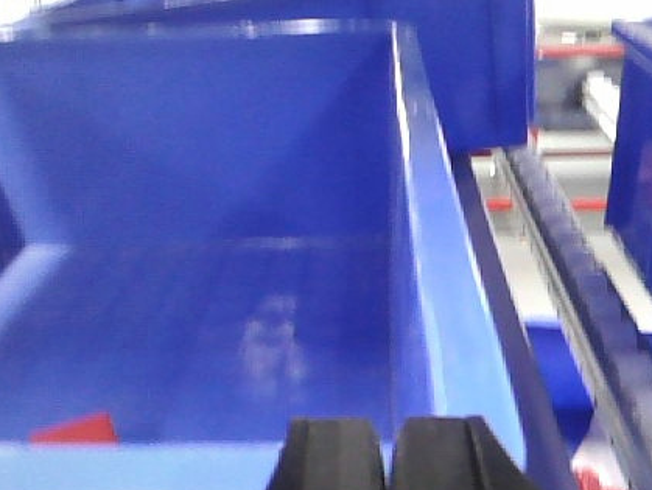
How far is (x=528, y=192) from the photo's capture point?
73.8 cm

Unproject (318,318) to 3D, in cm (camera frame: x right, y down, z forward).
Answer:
(-0.5, 4.9, 51.9)

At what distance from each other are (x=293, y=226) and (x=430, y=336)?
1.467ft

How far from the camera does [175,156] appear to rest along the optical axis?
2.008 ft

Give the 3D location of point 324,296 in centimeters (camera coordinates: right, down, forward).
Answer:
(-0.1, 3.7, 54.6)

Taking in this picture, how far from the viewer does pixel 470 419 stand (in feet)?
0.36

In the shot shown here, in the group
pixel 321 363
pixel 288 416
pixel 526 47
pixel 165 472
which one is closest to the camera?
pixel 165 472

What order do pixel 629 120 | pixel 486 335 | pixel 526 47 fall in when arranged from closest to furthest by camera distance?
pixel 486 335 < pixel 629 120 < pixel 526 47

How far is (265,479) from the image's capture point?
0.15m

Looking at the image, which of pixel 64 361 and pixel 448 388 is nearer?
pixel 448 388

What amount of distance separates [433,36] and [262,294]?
0.31m

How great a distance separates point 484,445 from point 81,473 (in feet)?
0.29

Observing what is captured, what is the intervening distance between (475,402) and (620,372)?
35.3cm

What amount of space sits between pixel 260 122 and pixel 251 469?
0.47m

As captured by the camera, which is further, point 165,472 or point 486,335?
point 486,335

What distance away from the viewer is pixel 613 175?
2.008 ft

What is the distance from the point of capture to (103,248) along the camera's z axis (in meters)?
0.64

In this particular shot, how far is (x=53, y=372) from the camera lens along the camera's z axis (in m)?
0.48

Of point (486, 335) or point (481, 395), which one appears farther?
point (486, 335)

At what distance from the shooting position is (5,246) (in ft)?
2.08

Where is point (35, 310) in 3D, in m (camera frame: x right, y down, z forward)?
(-0.200, 0.045, 0.550)

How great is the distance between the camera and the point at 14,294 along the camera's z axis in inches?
22.51

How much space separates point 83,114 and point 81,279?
12.6cm
